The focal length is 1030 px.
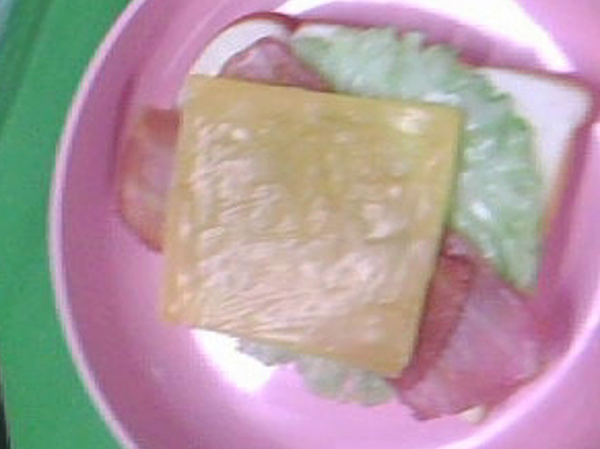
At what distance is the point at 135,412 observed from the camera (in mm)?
351

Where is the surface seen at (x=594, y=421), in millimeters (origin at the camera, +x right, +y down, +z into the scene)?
(87, 58, 309)

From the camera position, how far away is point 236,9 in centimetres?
33.9

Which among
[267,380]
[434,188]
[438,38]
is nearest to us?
[434,188]

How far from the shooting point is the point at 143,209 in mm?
340

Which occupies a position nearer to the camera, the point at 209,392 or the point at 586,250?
the point at 586,250

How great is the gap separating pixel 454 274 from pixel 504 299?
0.053 feet

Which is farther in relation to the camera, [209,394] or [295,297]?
[209,394]

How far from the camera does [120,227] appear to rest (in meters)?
0.355

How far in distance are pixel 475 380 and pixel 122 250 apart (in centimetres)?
12.6

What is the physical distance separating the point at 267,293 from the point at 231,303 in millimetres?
12

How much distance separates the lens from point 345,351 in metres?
0.316

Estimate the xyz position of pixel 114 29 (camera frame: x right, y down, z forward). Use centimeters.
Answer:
(-5.9, -6.2, 33.0)

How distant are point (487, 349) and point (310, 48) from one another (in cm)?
10.6

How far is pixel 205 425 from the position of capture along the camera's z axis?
1.167ft

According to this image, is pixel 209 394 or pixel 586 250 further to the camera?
pixel 209 394

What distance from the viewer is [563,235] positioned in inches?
12.45

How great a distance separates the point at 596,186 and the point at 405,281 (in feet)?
0.222

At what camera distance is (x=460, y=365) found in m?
0.310

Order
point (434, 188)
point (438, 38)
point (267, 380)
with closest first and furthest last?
point (434, 188) < point (438, 38) < point (267, 380)

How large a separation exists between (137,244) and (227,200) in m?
0.049

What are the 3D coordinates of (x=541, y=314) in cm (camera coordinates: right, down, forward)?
(7.4, 2.7, 31.5)

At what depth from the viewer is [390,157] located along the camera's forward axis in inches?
12.13
